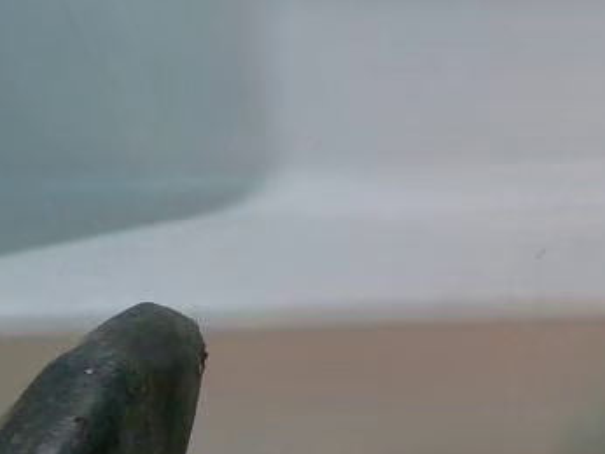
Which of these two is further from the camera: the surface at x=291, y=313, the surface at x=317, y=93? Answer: The surface at x=317, y=93.
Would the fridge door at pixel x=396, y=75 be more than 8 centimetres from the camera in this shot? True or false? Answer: True.
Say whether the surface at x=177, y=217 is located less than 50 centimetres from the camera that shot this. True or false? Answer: True.
